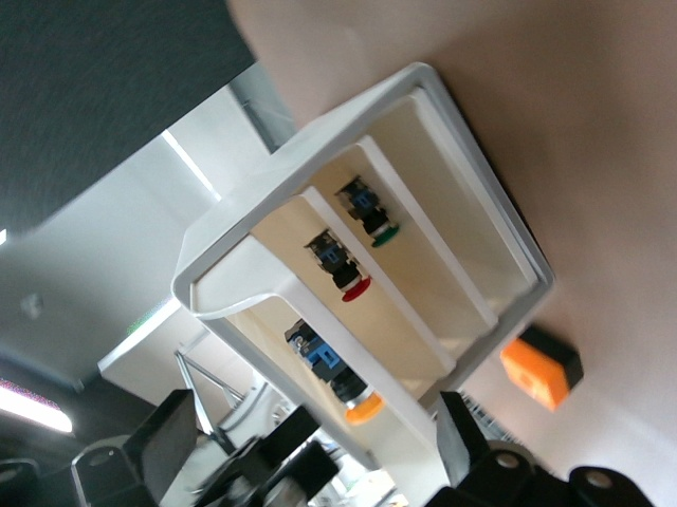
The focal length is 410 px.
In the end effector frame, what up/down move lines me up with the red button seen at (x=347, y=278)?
up: 1.6 cm
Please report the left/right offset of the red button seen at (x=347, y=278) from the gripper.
right: 1.6 cm
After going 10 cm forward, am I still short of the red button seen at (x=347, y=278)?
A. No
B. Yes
B
